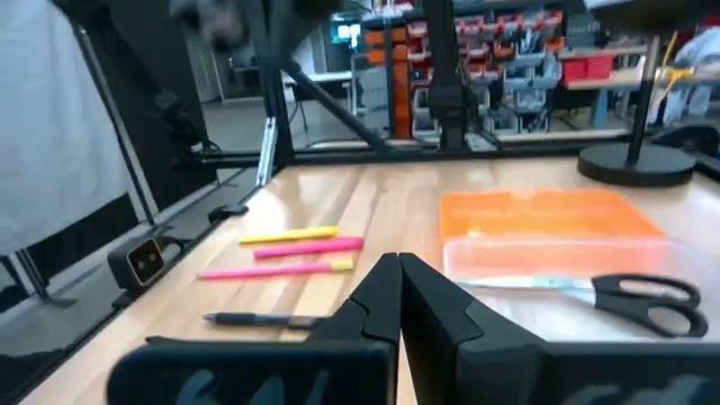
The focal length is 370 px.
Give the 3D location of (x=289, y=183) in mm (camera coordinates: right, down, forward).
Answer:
(-137, -39, 696)

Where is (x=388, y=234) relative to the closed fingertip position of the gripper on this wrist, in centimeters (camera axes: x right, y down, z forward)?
(2.5, 2.1, 36.9)

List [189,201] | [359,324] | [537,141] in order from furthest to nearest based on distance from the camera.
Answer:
[189,201]
[537,141]
[359,324]

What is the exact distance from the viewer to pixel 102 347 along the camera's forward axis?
12.93 inches

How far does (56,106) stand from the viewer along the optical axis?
191.4 cm

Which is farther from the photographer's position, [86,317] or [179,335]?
[86,317]

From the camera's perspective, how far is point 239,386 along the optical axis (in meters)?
0.036

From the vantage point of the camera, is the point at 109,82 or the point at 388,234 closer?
the point at 388,234

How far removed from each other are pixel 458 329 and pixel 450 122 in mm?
687

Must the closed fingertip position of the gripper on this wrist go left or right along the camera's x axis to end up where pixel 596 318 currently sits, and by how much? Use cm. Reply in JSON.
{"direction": "right", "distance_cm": 17.5}

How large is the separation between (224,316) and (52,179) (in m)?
2.152

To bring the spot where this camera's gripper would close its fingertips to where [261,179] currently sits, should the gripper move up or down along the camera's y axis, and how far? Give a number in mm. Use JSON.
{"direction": "up", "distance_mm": 67}

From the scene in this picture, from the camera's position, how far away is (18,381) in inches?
12.78

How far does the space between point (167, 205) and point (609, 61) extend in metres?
3.053

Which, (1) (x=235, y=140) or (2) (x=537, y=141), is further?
(1) (x=235, y=140)

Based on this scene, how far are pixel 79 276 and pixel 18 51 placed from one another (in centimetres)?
117.7

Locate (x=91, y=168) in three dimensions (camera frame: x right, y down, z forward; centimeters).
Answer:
(-158.5, -21.2, 211.1)

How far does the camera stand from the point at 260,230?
0.525 metres

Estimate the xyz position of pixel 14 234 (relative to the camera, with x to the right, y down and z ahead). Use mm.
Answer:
(-1653, 144, 1710)

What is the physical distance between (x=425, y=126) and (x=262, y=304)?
2088mm

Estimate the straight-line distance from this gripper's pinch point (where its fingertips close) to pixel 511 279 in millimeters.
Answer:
270

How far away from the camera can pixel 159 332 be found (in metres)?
0.339

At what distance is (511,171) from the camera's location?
648 mm

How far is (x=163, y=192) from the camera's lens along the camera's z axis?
2662 mm

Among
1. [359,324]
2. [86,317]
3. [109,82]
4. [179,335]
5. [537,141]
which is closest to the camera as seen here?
[359,324]

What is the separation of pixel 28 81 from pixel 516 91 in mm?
2576

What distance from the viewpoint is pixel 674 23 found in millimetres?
454
